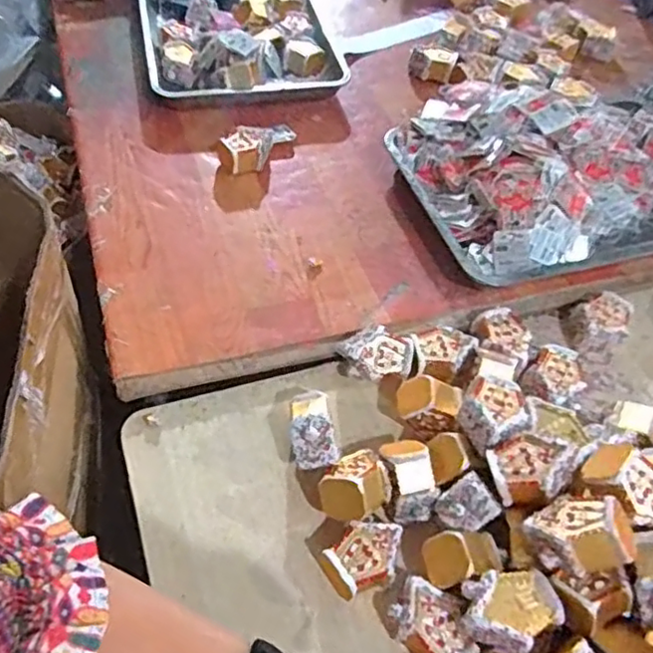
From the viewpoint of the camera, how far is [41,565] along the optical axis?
284mm

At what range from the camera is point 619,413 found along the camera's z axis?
0.763 m

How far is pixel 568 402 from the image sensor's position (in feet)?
2.562

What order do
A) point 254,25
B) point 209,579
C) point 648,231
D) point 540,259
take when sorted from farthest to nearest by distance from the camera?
point 254,25 → point 648,231 → point 540,259 → point 209,579

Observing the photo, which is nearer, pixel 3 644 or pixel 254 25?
pixel 3 644

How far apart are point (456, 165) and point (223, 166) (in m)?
0.352

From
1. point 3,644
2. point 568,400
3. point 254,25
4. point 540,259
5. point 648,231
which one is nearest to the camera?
point 3,644

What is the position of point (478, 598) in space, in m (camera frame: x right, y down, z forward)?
(0.135, 0.246, 0.595)

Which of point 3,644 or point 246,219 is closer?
point 3,644

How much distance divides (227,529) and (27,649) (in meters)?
0.421

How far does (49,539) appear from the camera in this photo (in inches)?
11.87

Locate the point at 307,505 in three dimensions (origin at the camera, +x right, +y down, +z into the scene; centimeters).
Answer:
(-2.3, 19.7, 70.8)

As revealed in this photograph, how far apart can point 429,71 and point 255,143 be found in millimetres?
403

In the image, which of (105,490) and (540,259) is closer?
(105,490)

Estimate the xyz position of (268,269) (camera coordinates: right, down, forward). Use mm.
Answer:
(-81, -79, 871)

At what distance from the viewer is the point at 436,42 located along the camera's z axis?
1.202m

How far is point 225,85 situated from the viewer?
1.048 m

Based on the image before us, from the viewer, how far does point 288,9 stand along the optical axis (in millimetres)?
1223

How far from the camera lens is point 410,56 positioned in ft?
3.994

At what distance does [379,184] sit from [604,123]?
0.346 meters

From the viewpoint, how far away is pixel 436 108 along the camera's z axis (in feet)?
3.359

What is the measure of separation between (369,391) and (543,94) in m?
0.554

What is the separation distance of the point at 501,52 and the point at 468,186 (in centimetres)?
39.5
